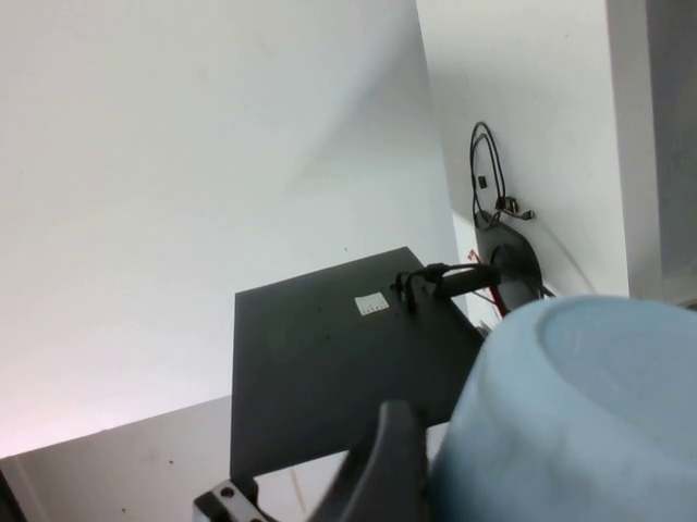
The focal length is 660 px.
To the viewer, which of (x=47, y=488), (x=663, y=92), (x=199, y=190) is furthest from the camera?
(x=47, y=488)

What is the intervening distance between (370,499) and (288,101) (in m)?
0.993

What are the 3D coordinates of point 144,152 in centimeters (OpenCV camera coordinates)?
(-30.3, -18.2, 102.8)

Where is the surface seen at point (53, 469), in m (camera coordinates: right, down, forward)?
(-0.627, 0.440, 1.457)

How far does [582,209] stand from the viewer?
623 millimetres

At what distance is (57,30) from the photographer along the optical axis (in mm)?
943

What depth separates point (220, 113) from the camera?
1.021 meters

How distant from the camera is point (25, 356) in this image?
1.145m

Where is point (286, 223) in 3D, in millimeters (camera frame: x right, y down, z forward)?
(-89, -78, 1109)

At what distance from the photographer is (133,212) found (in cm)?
106.3

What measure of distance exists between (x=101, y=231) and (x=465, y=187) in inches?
22.88

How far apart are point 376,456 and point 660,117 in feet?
1.729

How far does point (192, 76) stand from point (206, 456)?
87.6cm

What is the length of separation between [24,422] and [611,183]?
1.080 m

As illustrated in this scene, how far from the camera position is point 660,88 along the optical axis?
0.522 m

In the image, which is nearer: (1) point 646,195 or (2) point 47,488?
(1) point 646,195

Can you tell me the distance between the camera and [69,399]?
1.189 m

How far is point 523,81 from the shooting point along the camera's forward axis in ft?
2.244

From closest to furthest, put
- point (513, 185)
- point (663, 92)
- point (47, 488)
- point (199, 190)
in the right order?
1. point (663, 92)
2. point (513, 185)
3. point (199, 190)
4. point (47, 488)

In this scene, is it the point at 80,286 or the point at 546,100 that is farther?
the point at 80,286

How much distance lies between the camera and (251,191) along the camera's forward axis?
3.536 ft

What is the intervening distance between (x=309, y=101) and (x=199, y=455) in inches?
34.06
